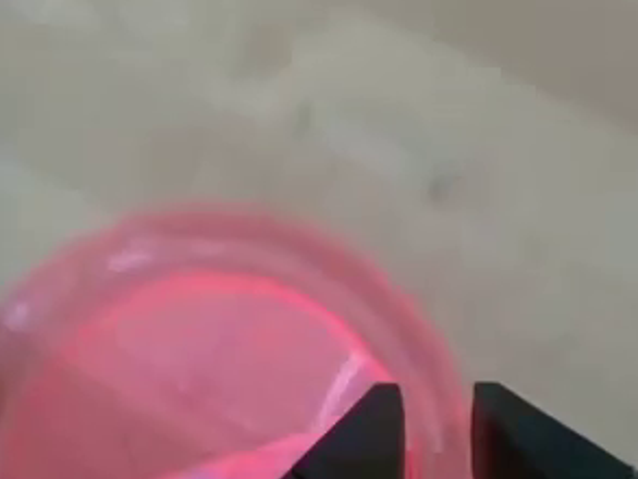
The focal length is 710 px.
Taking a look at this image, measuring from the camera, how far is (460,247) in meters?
0.201

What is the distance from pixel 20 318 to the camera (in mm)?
219

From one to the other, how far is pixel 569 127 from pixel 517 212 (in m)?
0.030

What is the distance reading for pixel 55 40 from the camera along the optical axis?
0.247 metres

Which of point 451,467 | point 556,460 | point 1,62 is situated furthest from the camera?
point 1,62

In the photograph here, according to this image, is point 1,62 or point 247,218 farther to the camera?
point 1,62

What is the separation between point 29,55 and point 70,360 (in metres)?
0.106

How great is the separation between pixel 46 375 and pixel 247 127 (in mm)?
96

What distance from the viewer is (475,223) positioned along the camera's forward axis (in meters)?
0.202

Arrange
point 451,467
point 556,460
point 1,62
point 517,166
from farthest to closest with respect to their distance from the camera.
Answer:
point 1,62
point 517,166
point 451,467
point 556,460

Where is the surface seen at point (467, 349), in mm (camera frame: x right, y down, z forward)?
(41, 31, 192)

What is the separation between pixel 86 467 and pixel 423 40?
162 millimetres

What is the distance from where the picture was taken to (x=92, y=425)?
0.205 metres

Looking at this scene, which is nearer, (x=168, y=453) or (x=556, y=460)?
(x=556, y=460)

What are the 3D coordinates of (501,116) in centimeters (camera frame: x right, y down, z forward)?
(5.5, -3.6, 20.9)

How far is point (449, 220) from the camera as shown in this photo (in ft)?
0.667

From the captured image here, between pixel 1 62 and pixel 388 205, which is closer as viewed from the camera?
pixel 388 205

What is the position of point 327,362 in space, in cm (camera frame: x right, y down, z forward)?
(0.3, 3.5, 19.7)

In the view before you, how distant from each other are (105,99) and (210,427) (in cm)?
11.2

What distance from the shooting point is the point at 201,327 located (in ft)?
0.681

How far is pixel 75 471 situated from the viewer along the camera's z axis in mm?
201

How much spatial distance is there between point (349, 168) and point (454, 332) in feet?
0.191

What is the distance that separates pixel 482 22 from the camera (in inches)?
8.63
